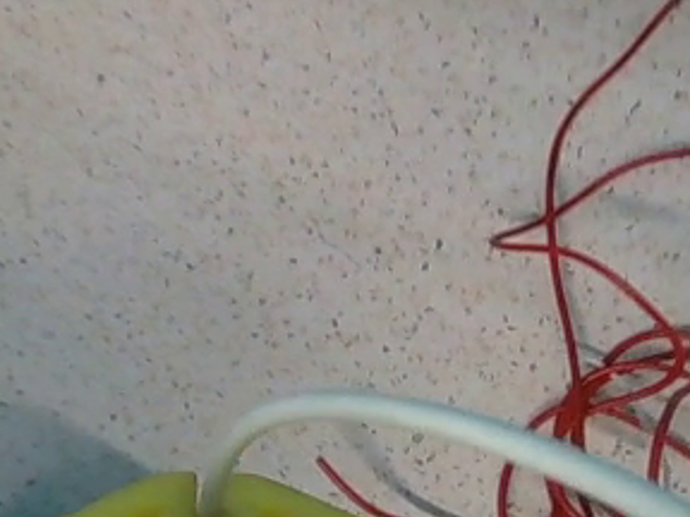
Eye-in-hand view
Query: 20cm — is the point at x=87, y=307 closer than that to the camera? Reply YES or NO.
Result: NO
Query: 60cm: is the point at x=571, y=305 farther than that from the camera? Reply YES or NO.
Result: NO
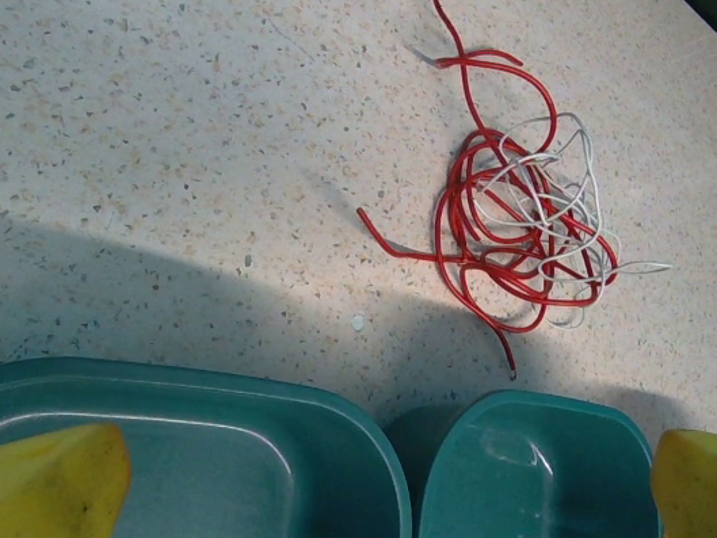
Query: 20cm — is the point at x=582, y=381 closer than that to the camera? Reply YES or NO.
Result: NO
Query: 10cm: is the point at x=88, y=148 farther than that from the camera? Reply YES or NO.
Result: YES
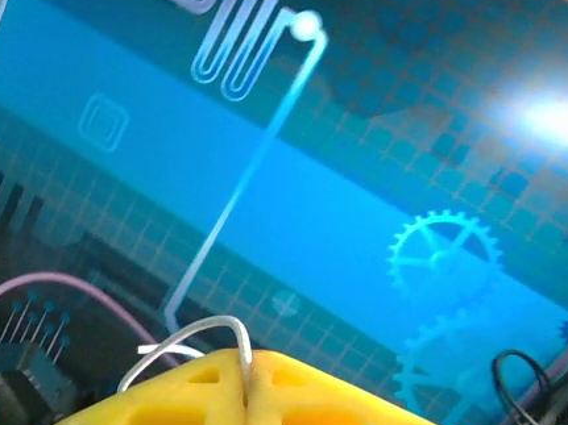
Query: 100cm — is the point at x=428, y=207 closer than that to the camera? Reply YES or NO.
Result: YES
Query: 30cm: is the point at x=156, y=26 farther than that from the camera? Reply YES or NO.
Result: YES
